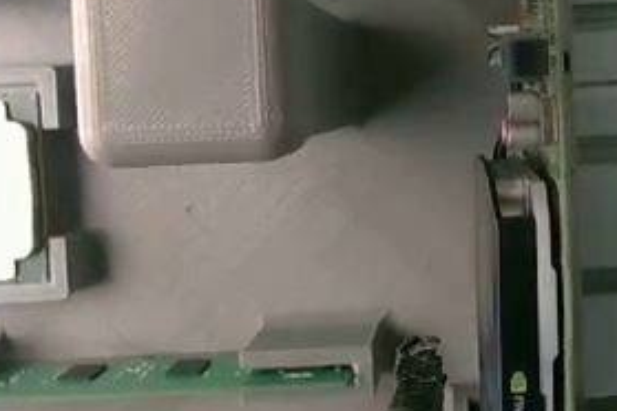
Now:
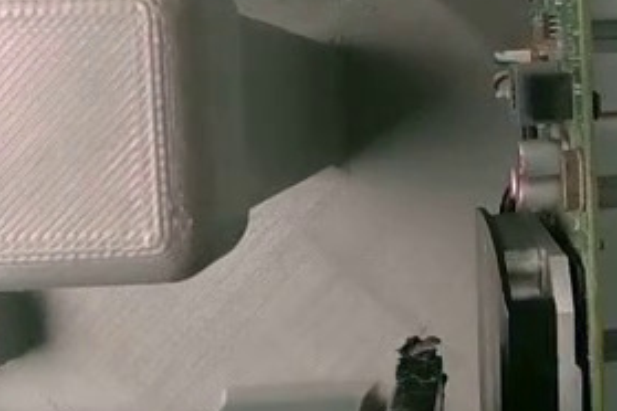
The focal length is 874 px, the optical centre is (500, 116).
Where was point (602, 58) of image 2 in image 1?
[581, 37]
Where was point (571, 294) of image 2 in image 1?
[548, 212]
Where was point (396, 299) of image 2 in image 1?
[404, 239]
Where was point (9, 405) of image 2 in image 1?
[78, 331]
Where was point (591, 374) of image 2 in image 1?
[564, 277]
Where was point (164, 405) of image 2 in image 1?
[209, 330]
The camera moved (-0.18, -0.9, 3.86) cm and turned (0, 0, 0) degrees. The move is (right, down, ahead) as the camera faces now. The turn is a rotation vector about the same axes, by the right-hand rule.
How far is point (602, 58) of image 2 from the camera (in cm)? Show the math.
Match in image 1: (581, 37)
Lens distortion: small
Corrected for the turn = (581, 37) rotated by (0, 0, 0) degrees = (581, 37)
Parallax in x = 581 - 602 = -21 px
Pixels from centre = 581 - 500 = 81 px
Depth = (focal length * move right - pixels from centre * move ahead) / parallax = (874 * (-0.18) - 81 * 3.86) / (-21) = (-157.32 - 312.66) / (-21) = -469.98 / (-21) = 22.4 cm
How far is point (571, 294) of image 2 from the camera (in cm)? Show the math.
Match in image 1: (548, 212)
Lens distortion: small
Corrected for the turn = (548, 212) rotated by (0, 0, 0) degrees = (548, 212)
Parallax in y = 212 - 294 = -82 px
Pixels from centre = 212 - 116 = 96 px
Depth = (focal length * move down - pixels from centre * move ahead) / parallax = (874 * (-0.9) - 96 * 3.86) / (-82) = (-786.6 - 370.56) / (-82) = -1157.16 / (-82) = 14.1 cm
